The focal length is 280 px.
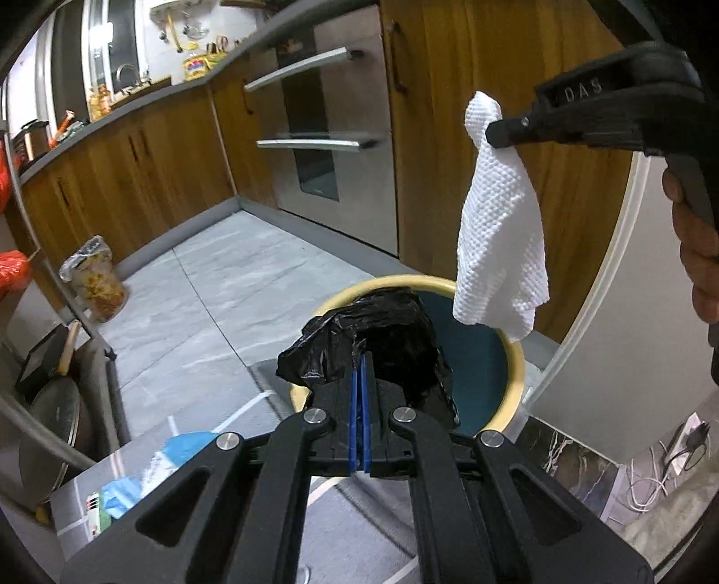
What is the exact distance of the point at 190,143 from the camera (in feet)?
3.328

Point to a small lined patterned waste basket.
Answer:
[95, 283]

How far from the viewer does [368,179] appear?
61.1cm

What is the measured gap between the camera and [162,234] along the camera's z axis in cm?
111.4

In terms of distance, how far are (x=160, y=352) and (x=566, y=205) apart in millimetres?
1031

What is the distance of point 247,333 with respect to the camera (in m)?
0.703

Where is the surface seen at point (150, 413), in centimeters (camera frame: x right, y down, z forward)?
(-53.0, 30.7, 51.3)

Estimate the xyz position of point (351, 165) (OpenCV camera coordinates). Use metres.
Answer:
(-0.012, -0.313, 0.623)

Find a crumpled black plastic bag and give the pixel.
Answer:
(373,342)

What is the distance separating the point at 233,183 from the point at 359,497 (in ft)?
4.867

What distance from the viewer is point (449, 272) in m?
0.584

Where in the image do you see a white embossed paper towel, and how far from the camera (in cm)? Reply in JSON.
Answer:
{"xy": [499, 225], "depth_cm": 15.8}

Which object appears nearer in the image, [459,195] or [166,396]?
[459,195]

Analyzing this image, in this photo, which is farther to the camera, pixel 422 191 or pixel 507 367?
pixel 422 191

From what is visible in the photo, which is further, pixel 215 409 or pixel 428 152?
pixel 428 152

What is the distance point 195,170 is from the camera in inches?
43.30

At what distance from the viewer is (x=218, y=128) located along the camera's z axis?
1067 millimetres

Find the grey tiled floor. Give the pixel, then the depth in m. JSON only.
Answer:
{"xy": [202, 306], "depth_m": 0.813}

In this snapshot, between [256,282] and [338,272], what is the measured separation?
0.898 feet

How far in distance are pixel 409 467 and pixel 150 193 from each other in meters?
1.448

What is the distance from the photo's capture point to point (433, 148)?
1.445 ft
